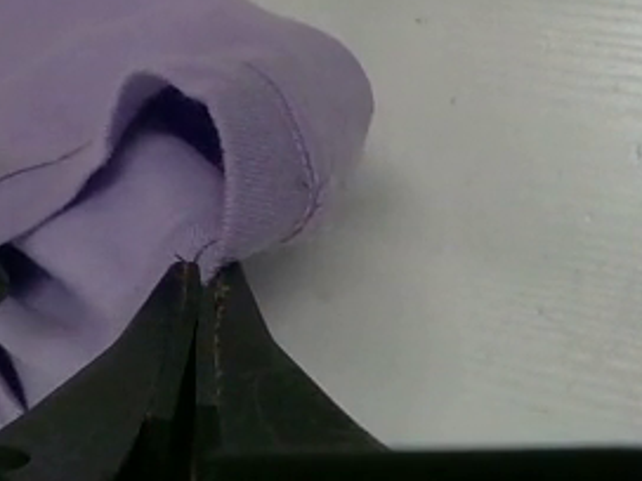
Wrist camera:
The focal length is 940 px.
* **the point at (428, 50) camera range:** 290 mm
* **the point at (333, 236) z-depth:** 297 mm
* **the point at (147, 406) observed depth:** 89 mm
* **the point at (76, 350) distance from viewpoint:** 207 mm
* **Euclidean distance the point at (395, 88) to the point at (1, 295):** 164 mm
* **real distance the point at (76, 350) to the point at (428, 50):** 147 mm
